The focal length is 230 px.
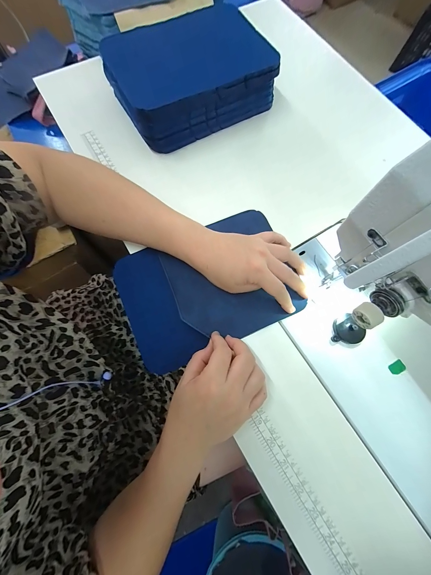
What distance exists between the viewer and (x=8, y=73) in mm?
646

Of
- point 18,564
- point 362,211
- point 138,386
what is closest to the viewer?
point 362,211

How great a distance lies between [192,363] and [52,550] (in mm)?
224

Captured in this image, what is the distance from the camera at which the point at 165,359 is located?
281 mm

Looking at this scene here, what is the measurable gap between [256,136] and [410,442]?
0.475 metres

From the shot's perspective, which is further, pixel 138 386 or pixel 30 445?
pixel 138 386

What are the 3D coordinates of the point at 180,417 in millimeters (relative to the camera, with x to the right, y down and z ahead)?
(-34, 128, 228)

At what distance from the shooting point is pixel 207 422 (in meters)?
0.227

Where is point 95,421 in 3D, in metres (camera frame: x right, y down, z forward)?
(-0.158, 0.177, 0.306)

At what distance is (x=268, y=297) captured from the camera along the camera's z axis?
0.973 feet

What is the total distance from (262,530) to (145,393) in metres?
0.582

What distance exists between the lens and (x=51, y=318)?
0.299 meters

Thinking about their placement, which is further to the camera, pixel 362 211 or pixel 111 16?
pixel 111 16

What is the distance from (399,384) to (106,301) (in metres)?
0.482

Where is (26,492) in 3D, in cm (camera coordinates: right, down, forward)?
(-16.8, 18.1, 20.6)

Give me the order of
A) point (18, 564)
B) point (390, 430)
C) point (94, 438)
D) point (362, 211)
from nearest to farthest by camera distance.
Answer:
point (362, 211) → point (18, 564) → point (390, 430) → point (94, 438)

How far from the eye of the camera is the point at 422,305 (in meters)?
0.168

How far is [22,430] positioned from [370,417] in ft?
1.225

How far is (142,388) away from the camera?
411 mm

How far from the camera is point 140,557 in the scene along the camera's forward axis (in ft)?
0.790

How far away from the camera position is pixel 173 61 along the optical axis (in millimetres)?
428

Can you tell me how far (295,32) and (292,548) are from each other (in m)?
1.021

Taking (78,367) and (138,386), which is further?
(138,386)
